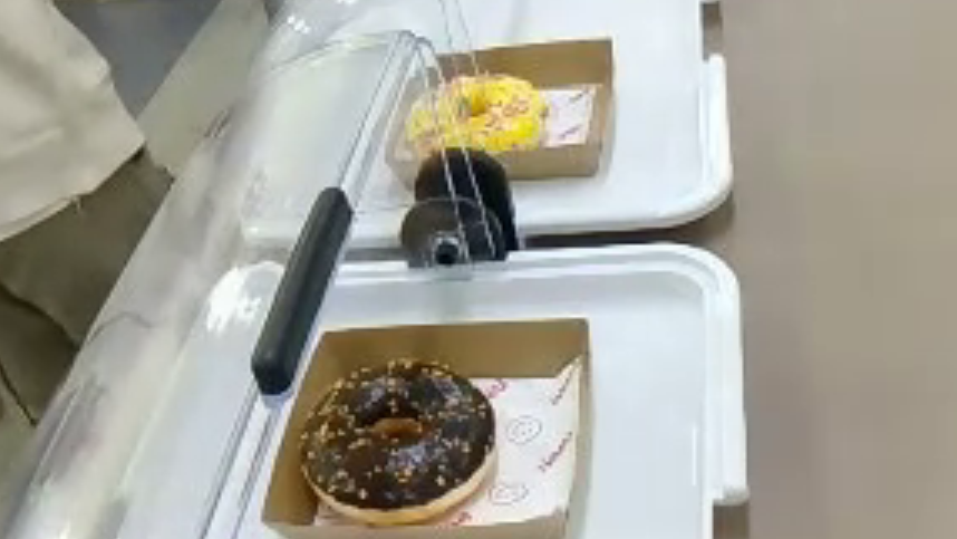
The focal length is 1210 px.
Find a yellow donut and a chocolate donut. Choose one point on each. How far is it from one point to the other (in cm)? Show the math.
Yellow donut: pixel (483, 108), depth ≈ 78.2 cm
Chocolate donut: pixel (399, 440), depth ≈ 55.7 cm
Gap across the image ≈ 17.5 cm
Depth gap = 78.2 - 55.7 = 22.5 cm
Distance = sqrt(gap across the image^2 + depth gap^2) = sqrt(17.5^2 + 22.5^2) = 28.5 cm
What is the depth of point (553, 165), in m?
0.739
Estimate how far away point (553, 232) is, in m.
0.691
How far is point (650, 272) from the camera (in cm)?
64.1
